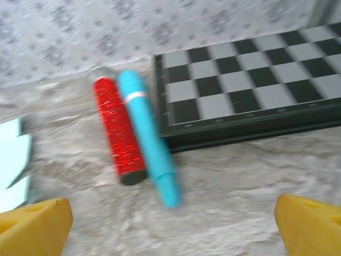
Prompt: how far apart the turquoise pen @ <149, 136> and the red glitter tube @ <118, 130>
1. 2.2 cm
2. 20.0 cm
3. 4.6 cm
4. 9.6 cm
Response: 3

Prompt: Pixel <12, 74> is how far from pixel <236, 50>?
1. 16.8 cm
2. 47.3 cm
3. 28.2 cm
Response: 2

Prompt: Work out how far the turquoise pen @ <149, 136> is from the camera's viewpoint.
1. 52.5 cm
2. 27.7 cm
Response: 2

